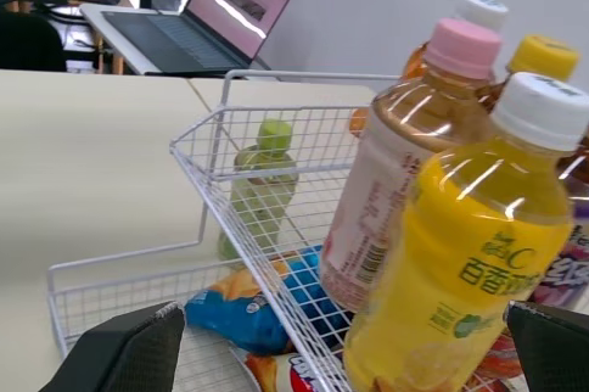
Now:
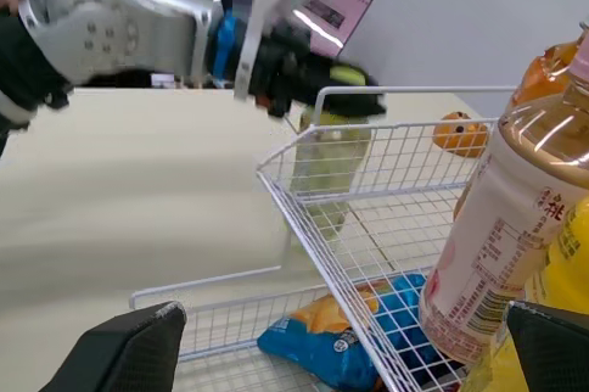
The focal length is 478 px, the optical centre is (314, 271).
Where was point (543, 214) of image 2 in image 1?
[407, 176]
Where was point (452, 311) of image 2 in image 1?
[343, 265]
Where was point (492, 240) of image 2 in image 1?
[371, 200]
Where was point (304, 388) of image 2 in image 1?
[224, 356]
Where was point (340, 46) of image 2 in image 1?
[262, 37]
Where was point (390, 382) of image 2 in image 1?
[286, 323]
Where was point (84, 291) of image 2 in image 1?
out of view
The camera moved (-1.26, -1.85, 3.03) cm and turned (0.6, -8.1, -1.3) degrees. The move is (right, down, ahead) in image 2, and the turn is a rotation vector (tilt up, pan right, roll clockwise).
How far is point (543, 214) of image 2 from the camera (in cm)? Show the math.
Match in image 1: (407, 176)
Lens distortion: small
With the camera's turn undone = (407, 176) rotated by (-0.6, 8.1, 1.3) degrees = (482, 181)
Disparity in x = 482 − 543 = -61 px
Pixels from centre = 482 − 314 = 168 px
Depth = (focal length × move right − pixels from centre × move ahead) / disparity = (478 × (-1.26) − 168 × 3.03) / (-61) = (-602.28 − 509.04) / (-61) = -1111.32 / (-61) = 18.2 cm
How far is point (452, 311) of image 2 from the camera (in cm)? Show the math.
Match in image 1: (343, 265)
Lens distortion: small
With the camera's turn undone = (343, 265) rotated by (-0.6, 8.1, 1.3) degrees = (412, 271)
Disparity in x = 412 − 452 = -40 px
Pixels from centre = 412 − 314 = 98 px
Depth = (focal length × move right − pixels from centre × move ahead) / disparity = (478 × (-1.26) − 98 × 3.03) / (-40) = (-602.28 − 296.94) / (-40) = -899.22 / (-40) = 22.5 cm
